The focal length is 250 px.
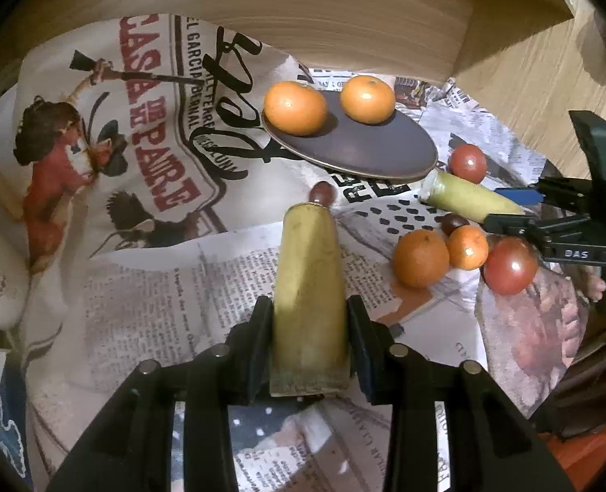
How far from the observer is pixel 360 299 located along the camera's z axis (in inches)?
4.35

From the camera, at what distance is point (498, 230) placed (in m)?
0.173

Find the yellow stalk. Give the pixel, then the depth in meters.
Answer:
[308,286], 0.111 meters

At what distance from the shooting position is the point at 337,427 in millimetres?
96

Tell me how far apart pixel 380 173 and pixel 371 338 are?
161 millimetres

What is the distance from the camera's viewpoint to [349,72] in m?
0.336

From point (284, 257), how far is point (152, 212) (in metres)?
0.120

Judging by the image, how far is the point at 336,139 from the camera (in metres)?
0.242

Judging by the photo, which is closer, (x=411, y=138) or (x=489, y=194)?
(x=489, y=194)

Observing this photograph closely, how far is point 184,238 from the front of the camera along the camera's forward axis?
15.9 centimetres

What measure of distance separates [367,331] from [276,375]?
0.040m

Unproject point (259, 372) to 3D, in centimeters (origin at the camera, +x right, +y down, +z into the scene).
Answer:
(-1.5, 4.4, 7.8)

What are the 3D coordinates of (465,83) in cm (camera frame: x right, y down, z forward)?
(33.4, -33.4, 35.0)

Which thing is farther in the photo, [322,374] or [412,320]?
[412,320]

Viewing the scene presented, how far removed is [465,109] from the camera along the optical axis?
0.375 m

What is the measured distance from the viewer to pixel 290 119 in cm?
20.6

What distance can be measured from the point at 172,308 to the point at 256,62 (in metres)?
0.277

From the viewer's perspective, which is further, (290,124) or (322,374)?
(290,124)
